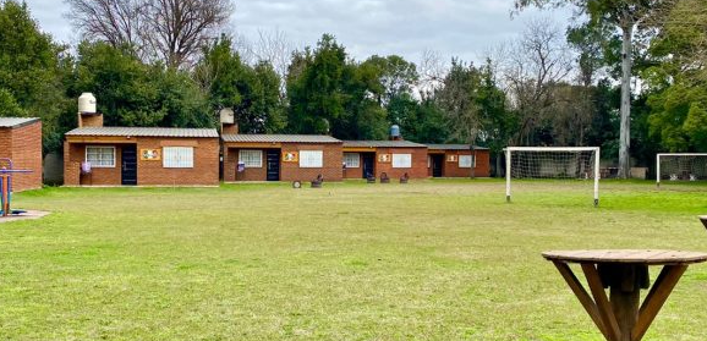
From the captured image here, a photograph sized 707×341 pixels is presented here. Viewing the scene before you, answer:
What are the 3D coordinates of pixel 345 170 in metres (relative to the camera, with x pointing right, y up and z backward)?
(-0.57, -0.01, -48.66)

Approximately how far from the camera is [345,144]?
46977mm

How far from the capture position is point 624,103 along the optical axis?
46440 mm

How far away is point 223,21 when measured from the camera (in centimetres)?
5139

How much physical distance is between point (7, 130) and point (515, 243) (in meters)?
23.0

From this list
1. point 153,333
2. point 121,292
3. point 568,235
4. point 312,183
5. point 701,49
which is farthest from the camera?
point 312,183

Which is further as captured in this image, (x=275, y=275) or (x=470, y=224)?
(x=470, y=224)

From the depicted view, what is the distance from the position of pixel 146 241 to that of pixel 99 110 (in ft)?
105

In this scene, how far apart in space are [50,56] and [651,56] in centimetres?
3856

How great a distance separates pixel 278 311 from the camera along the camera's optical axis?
6.33 m

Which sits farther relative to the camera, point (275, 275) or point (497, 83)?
point (497, 83)

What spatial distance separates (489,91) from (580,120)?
7297mm

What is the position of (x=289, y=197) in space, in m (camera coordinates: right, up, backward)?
(-2.45, -1.03, -26.60)

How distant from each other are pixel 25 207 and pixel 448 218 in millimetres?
12180

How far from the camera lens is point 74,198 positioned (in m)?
24.9

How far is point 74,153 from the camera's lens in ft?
112

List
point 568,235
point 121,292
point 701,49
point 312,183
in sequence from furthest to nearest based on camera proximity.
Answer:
point 312,183 > point 701,49 > point 568,235 > point 121,292

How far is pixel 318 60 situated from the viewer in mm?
51152

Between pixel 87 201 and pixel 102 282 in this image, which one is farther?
pixel 87 201

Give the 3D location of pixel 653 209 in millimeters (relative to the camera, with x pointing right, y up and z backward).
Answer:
(8736, -1154, -20844)

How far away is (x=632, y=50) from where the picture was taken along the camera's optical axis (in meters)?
50.2

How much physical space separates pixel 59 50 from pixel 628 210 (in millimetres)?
34139

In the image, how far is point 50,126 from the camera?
38958 millimetres
